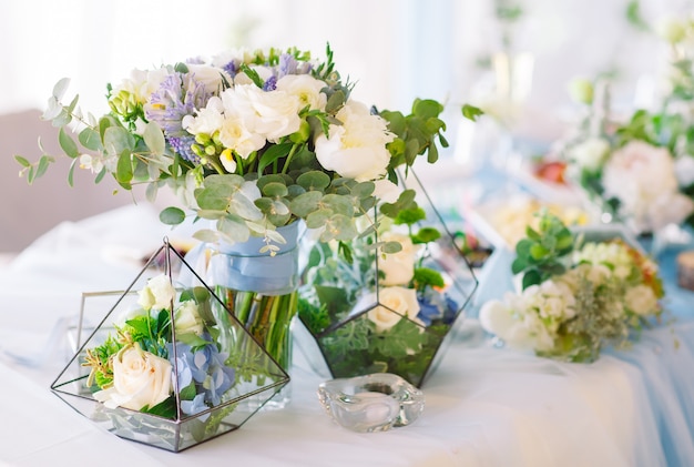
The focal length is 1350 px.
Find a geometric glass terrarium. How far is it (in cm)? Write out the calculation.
Position in the image: (169, 363)
Opposite edges: (73, 356), (288, 376)
Size in the image = √((288 - 73)² + (376 - 356)²) = 216 px
Actual size ≈ 20.5 cm
Depth = focal length × actual size / size in the image = 1350 × 20.5 / 216 = 128.1 cm
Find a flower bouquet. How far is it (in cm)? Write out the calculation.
Position in the image: (248, 163)
Opposite edges: (16, 156), (405, 196)
Size in the image = √((405 - 16)² + (196 - 156)²) = 391 px
Actual size ≈ 36.6 cm
Depth = focal length × actual size / size in the image = 1350 × 36.6 / 391 = 126.4 cm
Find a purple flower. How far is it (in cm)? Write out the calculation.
Position in the image: (177, 108)
Opposite edges: (177, 152), (179, 73)
Size in the image = √((179 - 177)² + (152 - 73)²) = 79 px
Actual size ≈ 7.3 cm
Depth = focal length × actual size / size in the image = 1350 × 7.3 / 79 = 124.7 cm
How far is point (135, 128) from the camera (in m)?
1.277
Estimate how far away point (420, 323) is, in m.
1.427
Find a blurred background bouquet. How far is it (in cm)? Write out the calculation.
Position in the image: (575, 295)
Opposite edges: (480, 311), (660, 280)
Size in the image = √((660 - 480)² + (311 - 280)²) = 183 px
Actual size ≈ 20.9 cm
Depth = focal length × actual size / size in the image = 1350 × 20.9 / 183 = 154.2 cm
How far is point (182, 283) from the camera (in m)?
1.289
